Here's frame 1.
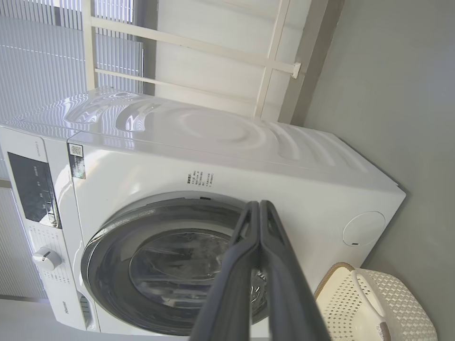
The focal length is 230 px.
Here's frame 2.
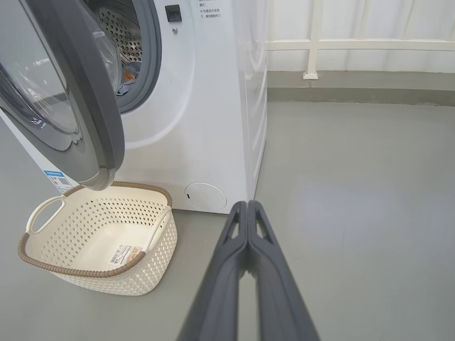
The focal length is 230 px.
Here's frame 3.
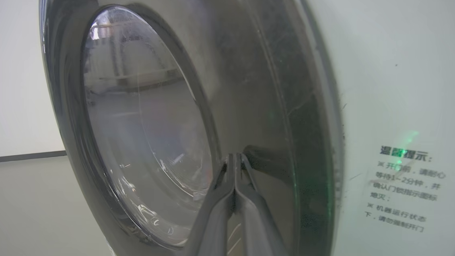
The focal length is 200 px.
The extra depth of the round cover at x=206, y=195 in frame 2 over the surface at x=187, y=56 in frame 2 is 19.2 cm.
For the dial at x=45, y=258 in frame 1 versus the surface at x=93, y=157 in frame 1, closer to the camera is the surface at x=93, y=157 in frame 1.
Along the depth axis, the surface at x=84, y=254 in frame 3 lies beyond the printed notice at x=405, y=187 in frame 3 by 53.3 cm.
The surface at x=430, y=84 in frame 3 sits 7.1 cm from the camera.
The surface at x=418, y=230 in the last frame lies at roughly 8.3 cm from the camera.
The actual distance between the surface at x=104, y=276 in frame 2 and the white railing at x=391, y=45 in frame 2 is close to 129.1 cm.
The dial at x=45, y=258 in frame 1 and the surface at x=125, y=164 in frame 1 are 25.9 cm apart.
